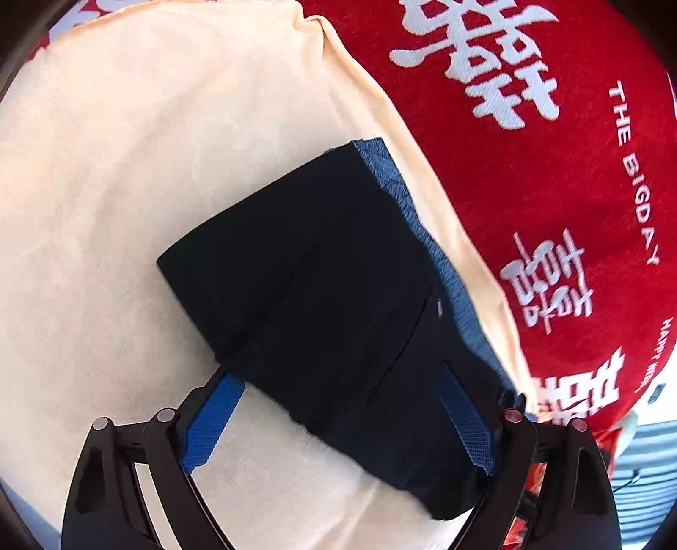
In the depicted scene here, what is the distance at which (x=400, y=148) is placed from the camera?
0.248 m

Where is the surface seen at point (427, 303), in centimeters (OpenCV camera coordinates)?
(6.5, 1.1, 18.5)

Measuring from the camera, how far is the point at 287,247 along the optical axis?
13.3 centimetres

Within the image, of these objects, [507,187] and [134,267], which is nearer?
[134,267]

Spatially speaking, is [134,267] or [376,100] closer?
[134,267]

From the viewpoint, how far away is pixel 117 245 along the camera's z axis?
86mm

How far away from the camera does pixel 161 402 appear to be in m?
0.091

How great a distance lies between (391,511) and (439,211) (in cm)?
32.8

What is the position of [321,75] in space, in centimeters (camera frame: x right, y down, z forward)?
(-1.8, -20.2, 18.6)

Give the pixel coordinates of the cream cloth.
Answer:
(127, 170)

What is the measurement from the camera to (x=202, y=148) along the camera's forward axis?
11.5 cm

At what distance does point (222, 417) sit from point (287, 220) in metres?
0.100

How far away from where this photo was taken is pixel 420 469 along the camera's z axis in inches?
7.22

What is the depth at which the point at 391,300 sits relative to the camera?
16.3cm

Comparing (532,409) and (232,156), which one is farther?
(532,409)

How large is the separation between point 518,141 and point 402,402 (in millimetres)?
297

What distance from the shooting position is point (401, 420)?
167mm

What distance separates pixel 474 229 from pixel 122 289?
35.9 centimetres
